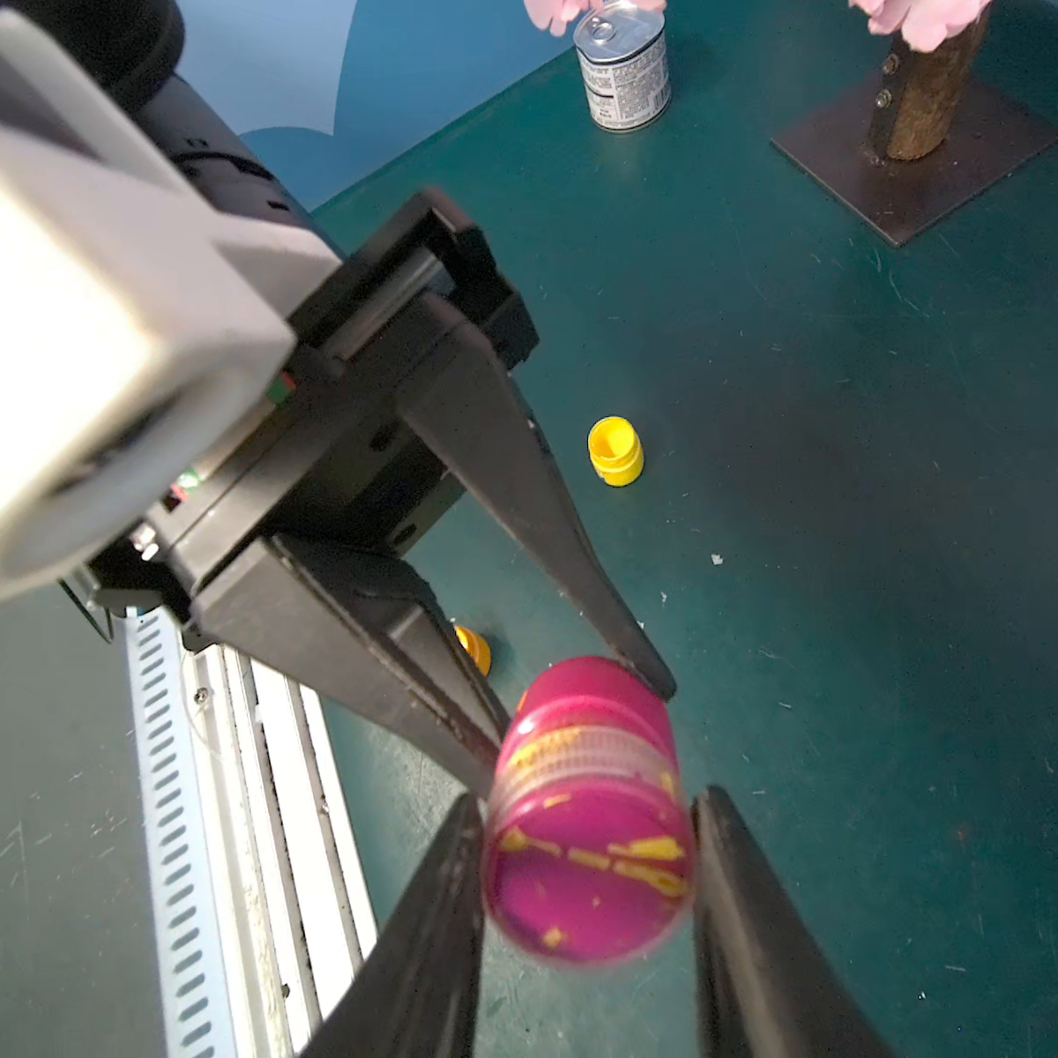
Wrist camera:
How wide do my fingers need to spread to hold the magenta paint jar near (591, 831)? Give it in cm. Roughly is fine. 3 cm.
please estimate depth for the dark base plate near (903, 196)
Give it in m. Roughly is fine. 0.43 m.
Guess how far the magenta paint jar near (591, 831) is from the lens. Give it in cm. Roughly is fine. 8 cm.
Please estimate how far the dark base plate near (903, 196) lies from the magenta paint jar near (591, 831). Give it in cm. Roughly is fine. 49 cm.
